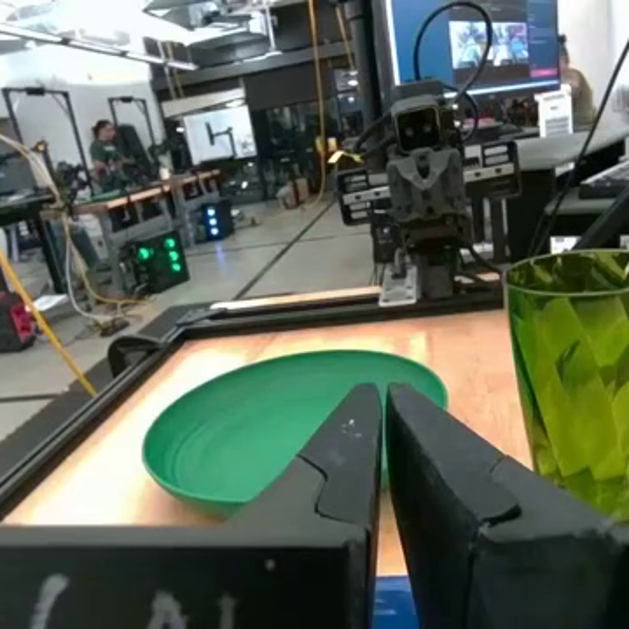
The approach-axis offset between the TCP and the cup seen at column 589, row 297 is 16 cm.
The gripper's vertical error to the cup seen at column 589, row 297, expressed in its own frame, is 3 cm down.
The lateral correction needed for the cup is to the right.
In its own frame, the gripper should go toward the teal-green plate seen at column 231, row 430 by 10 cm to the left and 21 cm down.
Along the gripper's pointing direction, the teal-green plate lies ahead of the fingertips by 35 cm.
